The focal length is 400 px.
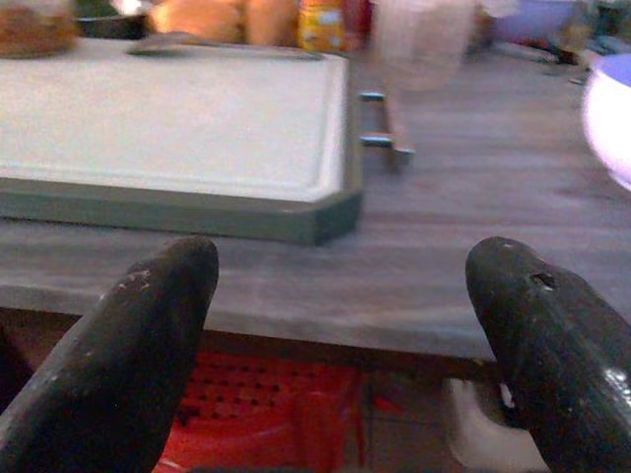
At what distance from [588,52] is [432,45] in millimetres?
270

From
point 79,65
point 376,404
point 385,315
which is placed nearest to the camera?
point 385,315

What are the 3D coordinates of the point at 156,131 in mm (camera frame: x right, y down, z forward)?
(-98, -61, 234)

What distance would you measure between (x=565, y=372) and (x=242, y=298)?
0.394 ft

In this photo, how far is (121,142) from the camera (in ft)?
0.721

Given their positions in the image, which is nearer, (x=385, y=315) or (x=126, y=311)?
(x=126, y=311)

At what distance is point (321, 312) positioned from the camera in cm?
15.7

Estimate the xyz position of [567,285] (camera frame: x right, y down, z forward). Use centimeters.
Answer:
(4.4, 0.9, 7.1)

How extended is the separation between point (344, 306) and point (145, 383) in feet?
0.340

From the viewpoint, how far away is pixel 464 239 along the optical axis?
199 mm

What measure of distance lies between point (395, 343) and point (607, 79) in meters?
0.194

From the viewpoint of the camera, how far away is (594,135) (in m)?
0.235

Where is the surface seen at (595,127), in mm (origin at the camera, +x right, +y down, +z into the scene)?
(159, -62, 231)

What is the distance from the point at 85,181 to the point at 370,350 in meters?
0.150

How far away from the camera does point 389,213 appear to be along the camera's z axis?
0.212 m

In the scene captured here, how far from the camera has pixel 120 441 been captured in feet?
0.193

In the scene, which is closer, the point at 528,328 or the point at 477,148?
the point at 528,328

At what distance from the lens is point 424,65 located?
0.373 m

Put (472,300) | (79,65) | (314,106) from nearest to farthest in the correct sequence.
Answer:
(472,300)
(314,106)
(79,65)

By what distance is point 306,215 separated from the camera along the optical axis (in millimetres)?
177

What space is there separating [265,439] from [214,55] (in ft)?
1.179

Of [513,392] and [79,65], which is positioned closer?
[513,392]

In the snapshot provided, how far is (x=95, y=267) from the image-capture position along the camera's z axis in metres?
0.168
